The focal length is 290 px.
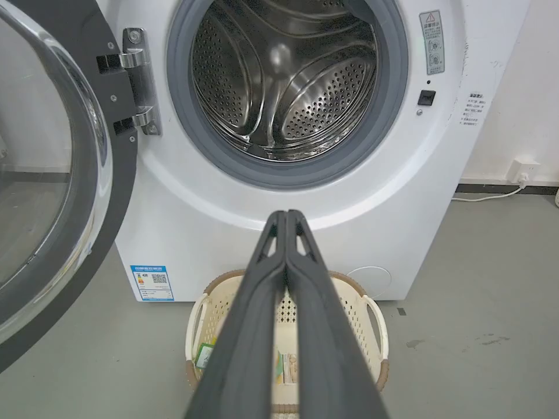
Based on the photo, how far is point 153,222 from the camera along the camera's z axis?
0.51 m

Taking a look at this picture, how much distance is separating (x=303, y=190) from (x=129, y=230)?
31.7 centimetres

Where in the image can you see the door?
[116, 192]

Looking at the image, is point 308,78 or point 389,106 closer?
point 389,106

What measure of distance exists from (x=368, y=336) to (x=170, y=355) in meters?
0.38

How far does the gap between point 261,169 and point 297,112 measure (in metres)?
0.34

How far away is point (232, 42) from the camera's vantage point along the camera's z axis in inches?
26.53

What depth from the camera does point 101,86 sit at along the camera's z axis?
32.1cm

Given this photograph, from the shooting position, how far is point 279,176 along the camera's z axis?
1.595ft

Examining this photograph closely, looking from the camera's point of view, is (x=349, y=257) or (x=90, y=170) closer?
(x=90, y=170)

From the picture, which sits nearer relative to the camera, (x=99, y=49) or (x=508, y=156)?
(x=99, y=49)

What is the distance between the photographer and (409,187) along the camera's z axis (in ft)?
1.55

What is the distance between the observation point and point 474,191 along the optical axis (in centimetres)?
109.0

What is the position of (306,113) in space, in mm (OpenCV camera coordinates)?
(73, -262, 762)

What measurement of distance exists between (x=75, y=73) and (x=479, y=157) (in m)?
1.22

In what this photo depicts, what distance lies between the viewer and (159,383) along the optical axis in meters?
0.53

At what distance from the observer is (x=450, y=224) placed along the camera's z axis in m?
0.94

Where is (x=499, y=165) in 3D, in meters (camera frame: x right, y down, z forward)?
(0.860, -0.171, 1.043)
